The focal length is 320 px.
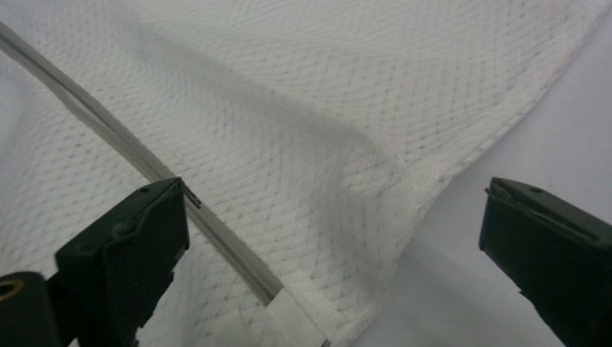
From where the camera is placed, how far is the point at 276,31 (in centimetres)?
20.1

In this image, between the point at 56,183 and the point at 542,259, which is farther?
the point at 56,183

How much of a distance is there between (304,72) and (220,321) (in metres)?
0.132

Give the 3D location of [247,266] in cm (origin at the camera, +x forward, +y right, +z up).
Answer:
(11.7, -2.1, -3.4)

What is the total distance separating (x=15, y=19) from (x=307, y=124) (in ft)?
0.819

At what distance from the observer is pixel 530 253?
0.074 meters

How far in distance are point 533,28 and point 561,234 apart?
0.159m

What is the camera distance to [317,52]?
0.612 ft

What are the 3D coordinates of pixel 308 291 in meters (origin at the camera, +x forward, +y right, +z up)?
(0.125, 0.001, -0.046)

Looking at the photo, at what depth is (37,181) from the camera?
16.7cm

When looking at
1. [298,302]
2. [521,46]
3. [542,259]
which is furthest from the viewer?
[521,46]

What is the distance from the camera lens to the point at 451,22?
0.187 metres

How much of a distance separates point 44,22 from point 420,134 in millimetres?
277

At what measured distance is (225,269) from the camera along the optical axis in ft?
0.385

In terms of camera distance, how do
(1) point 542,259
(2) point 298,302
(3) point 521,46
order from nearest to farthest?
(1) point 542,259
(2) point 298,302
(3) point 521,46

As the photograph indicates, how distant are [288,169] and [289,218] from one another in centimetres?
2.7

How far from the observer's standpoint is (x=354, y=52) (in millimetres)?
183

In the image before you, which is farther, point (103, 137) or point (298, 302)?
point (103, 137)

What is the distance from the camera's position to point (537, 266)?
7.2 centimetres

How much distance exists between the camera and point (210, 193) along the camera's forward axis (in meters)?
0.157

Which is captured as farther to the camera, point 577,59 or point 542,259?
point 577,59

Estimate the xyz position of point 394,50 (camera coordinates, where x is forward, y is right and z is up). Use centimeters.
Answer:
(18.3, 5.1, 7.1)

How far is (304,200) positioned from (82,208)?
11.3cm
